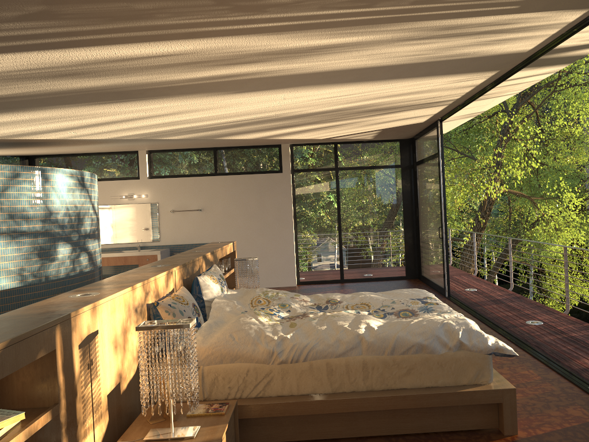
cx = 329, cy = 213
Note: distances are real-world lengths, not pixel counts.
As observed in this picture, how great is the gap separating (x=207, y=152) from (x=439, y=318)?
654cm

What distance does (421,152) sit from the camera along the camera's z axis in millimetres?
8246

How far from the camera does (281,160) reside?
8.90 m

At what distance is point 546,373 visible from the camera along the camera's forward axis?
389 centimetres

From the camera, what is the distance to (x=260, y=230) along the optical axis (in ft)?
28.9

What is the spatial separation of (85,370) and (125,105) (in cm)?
161

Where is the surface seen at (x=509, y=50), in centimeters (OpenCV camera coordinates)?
(132, -120, 373)

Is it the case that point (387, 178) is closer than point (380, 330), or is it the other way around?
point (380, 330)

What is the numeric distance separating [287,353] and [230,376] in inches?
13.6

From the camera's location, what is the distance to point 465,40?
10.5 ft

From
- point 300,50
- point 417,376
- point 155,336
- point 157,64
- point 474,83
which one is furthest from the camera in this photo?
point 474,83

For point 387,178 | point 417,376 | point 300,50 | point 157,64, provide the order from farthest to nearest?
point 387,178 > point 417,376 > point 300,50 > point 157,64

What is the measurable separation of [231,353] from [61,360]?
3.70ft

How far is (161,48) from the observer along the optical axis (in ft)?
7.42

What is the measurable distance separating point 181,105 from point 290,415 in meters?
2.05

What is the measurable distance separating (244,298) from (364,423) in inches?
57.2

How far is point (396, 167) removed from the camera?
29.5 ft

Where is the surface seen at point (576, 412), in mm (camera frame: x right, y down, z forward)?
(1527, 1239, 3159)

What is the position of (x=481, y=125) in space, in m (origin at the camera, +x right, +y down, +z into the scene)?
(5.19, -3.00, 17.40)

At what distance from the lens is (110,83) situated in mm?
2606

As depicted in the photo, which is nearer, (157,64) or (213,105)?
(157,64)

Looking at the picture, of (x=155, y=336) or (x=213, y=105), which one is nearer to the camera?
(x=155, y=336)

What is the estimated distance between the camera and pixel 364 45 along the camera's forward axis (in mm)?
2854
